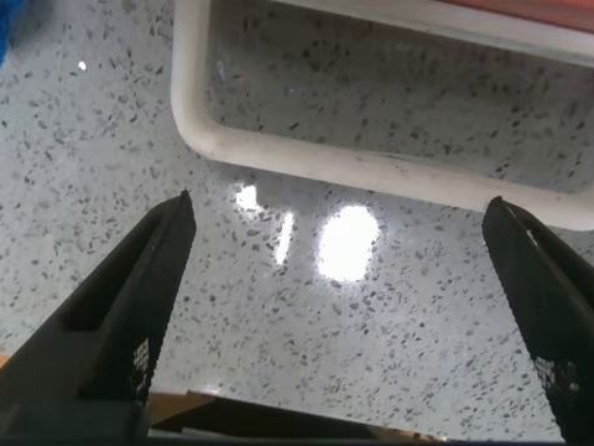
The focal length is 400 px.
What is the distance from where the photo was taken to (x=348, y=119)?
154mm

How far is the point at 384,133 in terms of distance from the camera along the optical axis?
0.15 meters

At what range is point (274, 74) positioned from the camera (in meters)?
0.15

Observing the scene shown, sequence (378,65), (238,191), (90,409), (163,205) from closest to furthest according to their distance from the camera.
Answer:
1. (90,409)
2. (163,205)
3. (378,65)
4. (238,191)

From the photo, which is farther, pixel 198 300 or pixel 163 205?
pixel 198 300

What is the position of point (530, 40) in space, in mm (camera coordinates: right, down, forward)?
(59, -46, 99)

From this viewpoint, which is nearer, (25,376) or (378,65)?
(25,376)

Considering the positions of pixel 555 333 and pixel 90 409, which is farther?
pixel 555 333

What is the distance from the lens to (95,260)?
0.18 meters

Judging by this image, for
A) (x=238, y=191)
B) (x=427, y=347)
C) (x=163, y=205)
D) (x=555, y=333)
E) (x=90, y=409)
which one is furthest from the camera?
(x=427, y=347)

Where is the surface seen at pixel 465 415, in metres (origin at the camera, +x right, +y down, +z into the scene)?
(0.088, 0.100, 0.203)

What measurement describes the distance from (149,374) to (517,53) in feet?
0.52

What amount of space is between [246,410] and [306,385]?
0.167 feet

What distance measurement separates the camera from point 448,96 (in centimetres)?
14.9

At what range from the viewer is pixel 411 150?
15.7cm

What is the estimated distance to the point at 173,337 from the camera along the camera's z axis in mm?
196

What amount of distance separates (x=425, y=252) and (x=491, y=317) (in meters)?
0.05

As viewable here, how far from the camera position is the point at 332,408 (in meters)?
0.21

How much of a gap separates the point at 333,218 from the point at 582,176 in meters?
0.10

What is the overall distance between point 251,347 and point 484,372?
0.12 m

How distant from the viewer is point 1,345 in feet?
0.67

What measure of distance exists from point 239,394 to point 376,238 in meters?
0.11

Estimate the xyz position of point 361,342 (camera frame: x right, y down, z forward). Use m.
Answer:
(0.031, 0.057, 0.191)
